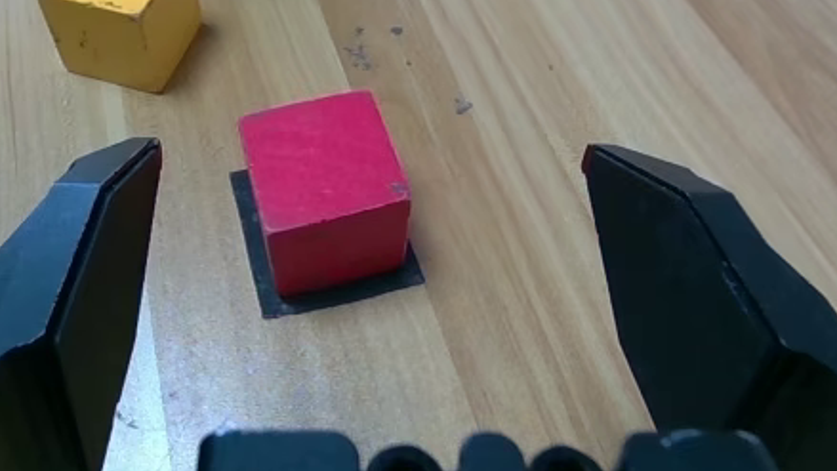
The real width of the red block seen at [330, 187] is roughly 3.9 cm.
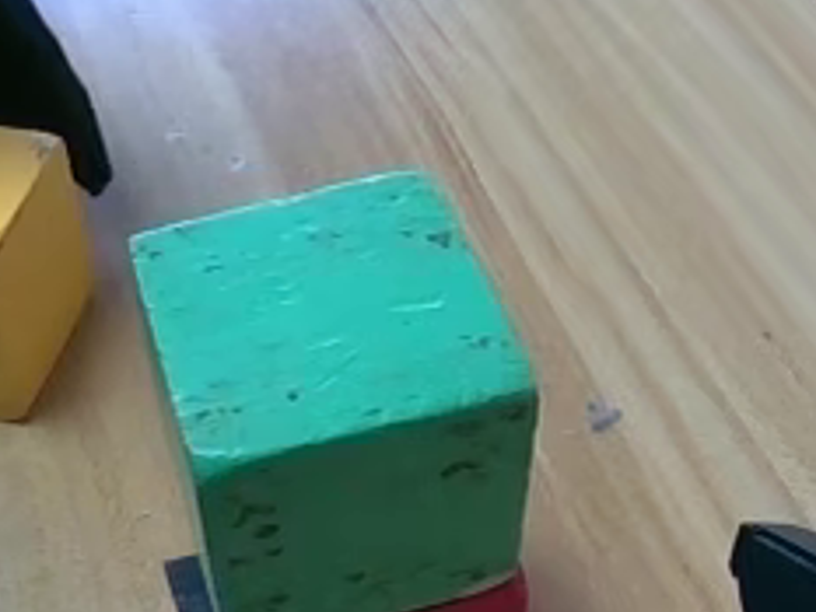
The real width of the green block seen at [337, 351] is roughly 3.9 cm.
